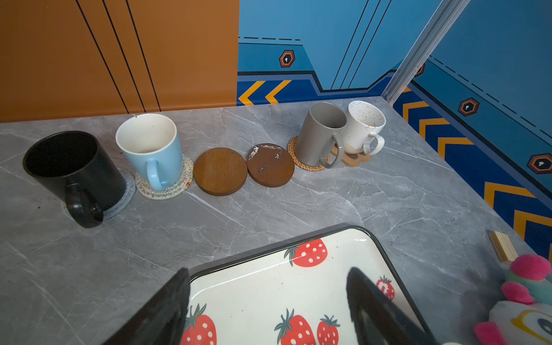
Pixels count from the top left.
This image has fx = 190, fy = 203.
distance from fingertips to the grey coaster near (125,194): 14.0 inches
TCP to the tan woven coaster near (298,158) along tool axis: 14.0 inches
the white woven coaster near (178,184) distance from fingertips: 12.9 inches
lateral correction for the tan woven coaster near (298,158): right 2.9 inches
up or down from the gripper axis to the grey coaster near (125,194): down
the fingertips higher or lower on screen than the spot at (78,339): higher
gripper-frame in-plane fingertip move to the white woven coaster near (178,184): left 6.7 inches, then down 4.1 inches
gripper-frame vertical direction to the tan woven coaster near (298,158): down
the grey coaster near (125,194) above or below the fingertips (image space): above
